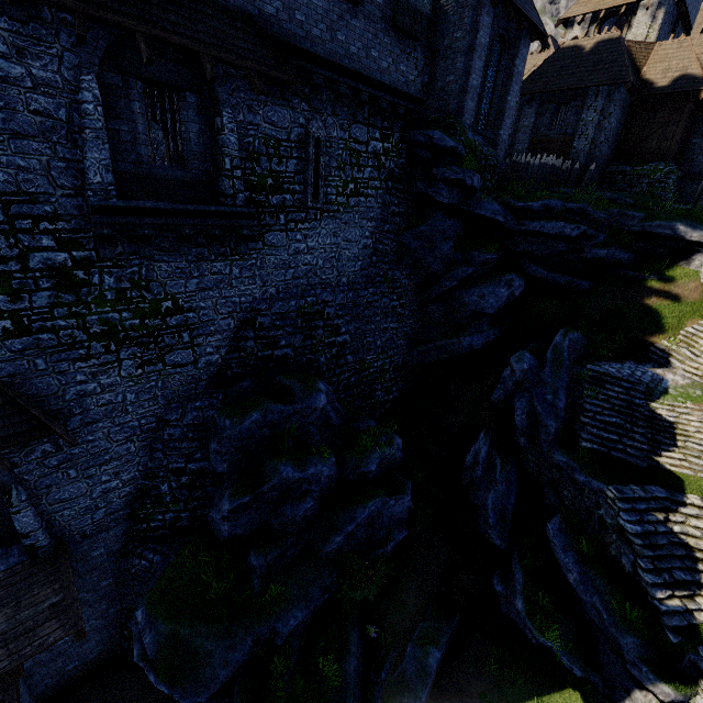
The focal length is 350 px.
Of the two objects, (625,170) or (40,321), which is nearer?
(40,321)

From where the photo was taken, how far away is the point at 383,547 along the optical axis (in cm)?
1298

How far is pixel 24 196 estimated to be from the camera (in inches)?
298

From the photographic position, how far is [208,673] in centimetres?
963

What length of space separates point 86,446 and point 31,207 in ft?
21.2

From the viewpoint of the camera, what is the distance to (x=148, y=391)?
1088 cm

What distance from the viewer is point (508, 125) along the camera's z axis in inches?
736

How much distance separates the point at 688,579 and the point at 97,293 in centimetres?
1853

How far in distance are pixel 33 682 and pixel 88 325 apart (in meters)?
12.3

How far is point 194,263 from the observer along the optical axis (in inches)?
412

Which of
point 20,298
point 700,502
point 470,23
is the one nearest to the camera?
point 20,298

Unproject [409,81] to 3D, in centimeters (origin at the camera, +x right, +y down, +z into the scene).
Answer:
(215, -1003, 1308)

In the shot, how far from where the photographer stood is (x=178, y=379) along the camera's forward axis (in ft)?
37.4

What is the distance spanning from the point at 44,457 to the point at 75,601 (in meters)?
3.84

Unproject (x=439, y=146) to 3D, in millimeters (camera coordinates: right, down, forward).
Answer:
(3659, -8478, 14547)

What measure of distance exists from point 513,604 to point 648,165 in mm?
26071

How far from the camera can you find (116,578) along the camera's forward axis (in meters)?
12.3

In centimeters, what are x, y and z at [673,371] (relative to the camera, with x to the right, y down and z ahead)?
(1440, 91, 1570)

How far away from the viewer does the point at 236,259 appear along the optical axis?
11328 millimetres

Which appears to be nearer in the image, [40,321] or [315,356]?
[40,321]

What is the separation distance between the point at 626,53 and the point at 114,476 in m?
34.1

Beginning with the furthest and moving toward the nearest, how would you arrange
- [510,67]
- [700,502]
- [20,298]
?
[510,67] > [700,502] > [20,298]
